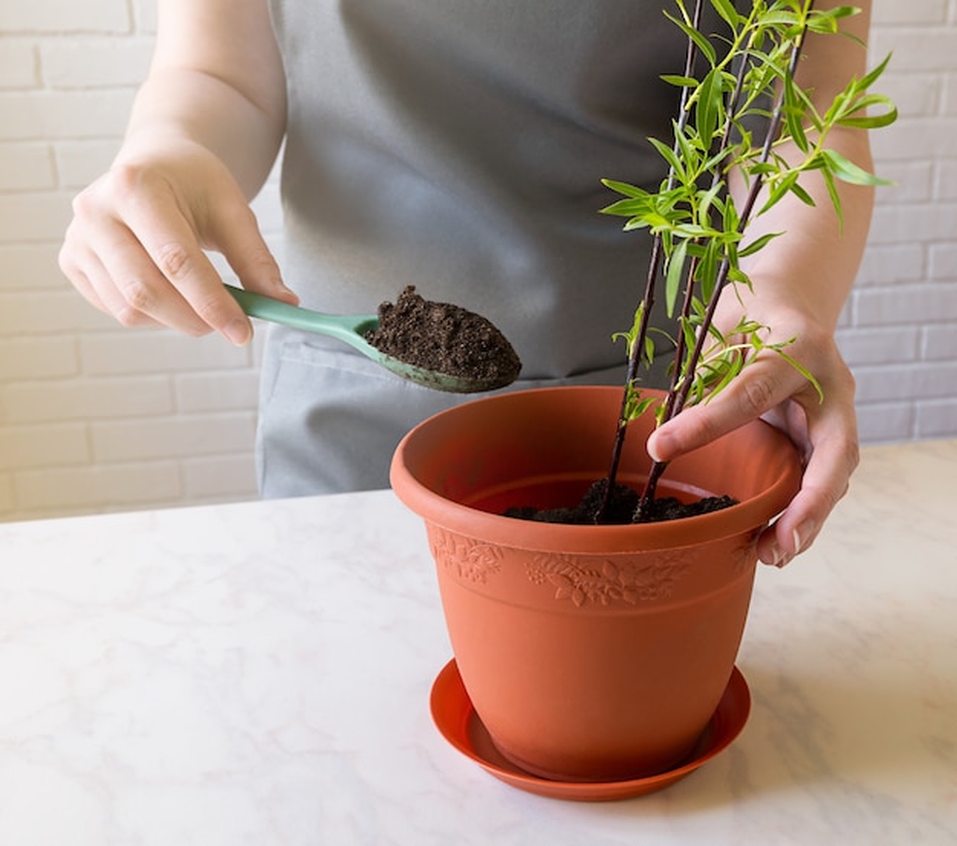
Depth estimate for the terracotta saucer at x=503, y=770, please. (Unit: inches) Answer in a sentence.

Along the camera's viewing axis, the terracotta saucer at x=503, y=770 is 37.4 in out.

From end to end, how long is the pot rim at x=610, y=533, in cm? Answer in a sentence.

The estimated length of the pot rim at x=610, y=533 is 20.2 cm.

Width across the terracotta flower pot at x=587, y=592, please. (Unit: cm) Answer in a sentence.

The real-world width of the terracotta flower pot at x=587, y=592 is close to 21.9 cm.

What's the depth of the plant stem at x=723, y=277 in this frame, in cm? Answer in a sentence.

In this image, the depth of the plant stem at x=723, y=277 is roughly 88.3 cm.

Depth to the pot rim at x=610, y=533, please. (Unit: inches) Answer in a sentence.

From where the picture was taken, the pot rim at x=610, y=533 is about 34.0 in away.

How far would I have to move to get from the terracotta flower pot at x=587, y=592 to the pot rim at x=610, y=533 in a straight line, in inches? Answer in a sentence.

As the crow flies, the terracotta flower pot at x=587, y=592 to the pot rim at x=610, y=533 is 1.7 in.

